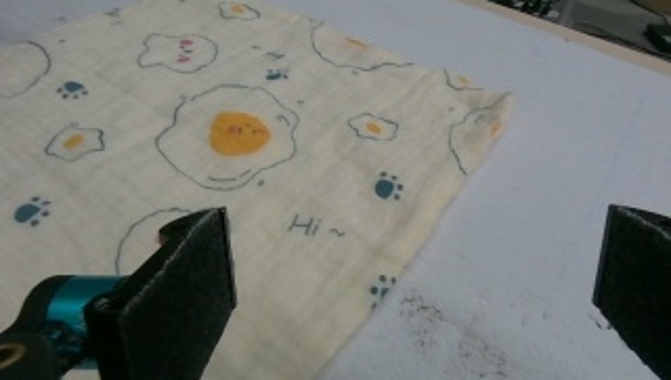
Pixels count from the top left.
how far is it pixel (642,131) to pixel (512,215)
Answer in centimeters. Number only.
12.8
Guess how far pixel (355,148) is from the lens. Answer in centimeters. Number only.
25.0
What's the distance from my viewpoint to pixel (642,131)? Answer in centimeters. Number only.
27.2
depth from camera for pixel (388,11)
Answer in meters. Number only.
0.379
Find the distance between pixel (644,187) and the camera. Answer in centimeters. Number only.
23.5
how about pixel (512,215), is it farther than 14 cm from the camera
yes
